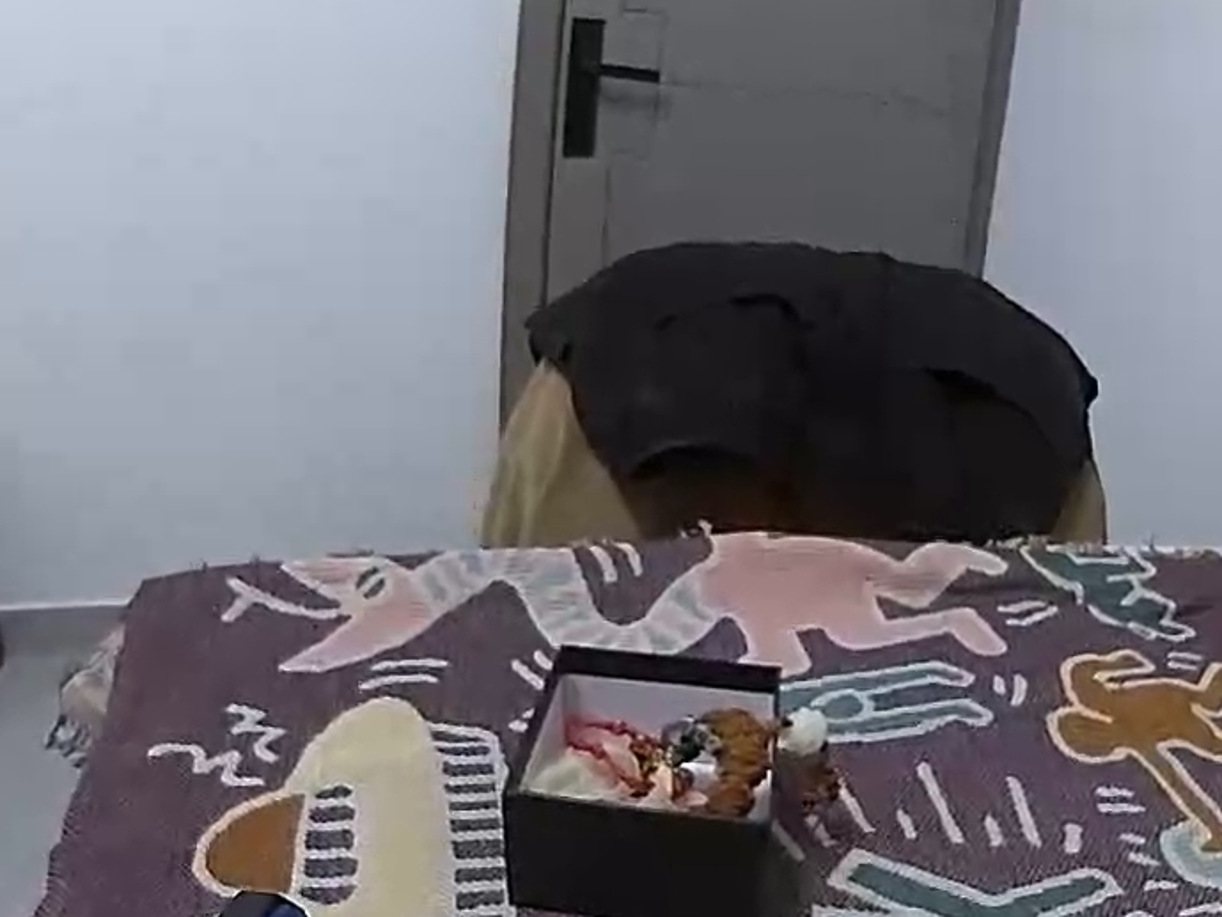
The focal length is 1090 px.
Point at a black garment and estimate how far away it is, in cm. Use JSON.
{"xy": [893, 398], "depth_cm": 90.7}
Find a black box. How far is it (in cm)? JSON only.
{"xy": [626, 862], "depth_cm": 41.1}
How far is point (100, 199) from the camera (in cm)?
147.8
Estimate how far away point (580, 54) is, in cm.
163.2
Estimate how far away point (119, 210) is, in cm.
149.8
